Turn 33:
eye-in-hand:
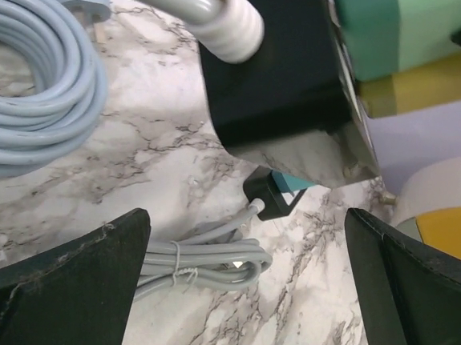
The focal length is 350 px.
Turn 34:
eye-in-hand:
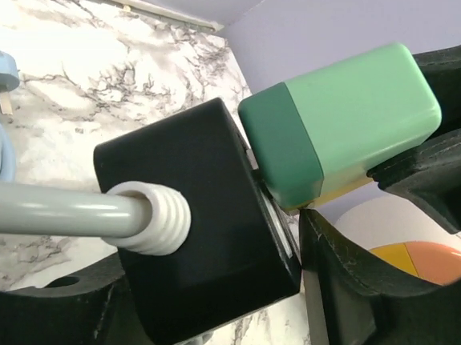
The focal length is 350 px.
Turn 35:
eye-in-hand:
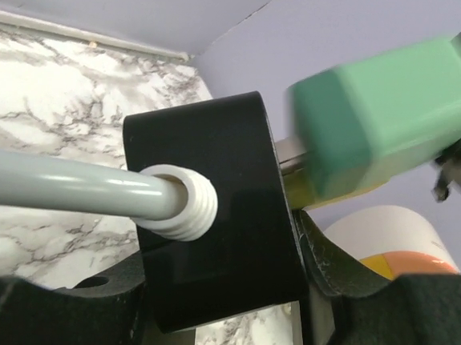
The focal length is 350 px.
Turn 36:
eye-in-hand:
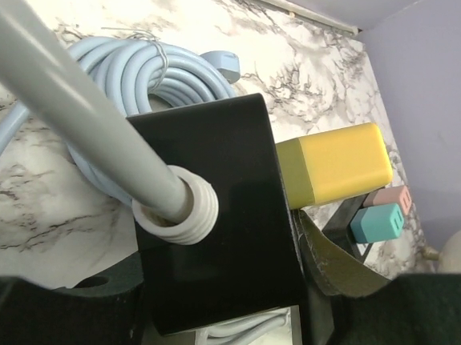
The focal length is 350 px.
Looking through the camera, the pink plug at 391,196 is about 15 inches away.
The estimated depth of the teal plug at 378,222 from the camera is 13 inches.
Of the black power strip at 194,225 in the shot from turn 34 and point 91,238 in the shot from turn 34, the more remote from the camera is point 91,238 in the shot from turn 34.
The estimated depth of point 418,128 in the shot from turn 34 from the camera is 3 inches.
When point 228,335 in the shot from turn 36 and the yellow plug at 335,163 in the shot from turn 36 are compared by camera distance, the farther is point 228,335 in the shot from turn 36.
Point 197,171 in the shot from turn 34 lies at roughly 3 inches from the camera.
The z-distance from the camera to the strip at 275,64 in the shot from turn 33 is 3 inches.
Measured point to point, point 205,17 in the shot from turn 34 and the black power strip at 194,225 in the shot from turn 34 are 24 inches apart.
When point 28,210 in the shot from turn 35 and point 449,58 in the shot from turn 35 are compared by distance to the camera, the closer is point 449,58 in the shot from turn 35.
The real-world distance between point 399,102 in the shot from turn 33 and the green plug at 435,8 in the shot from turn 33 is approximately 2 inches.
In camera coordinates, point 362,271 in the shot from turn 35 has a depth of 3 inches.
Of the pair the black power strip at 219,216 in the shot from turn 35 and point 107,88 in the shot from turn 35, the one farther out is point 107,88 in the shot from turn 35.
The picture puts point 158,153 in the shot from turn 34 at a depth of 3 inches.
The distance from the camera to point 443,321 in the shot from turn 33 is 3 inches.
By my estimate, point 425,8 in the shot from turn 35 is 22 inches from the camera.
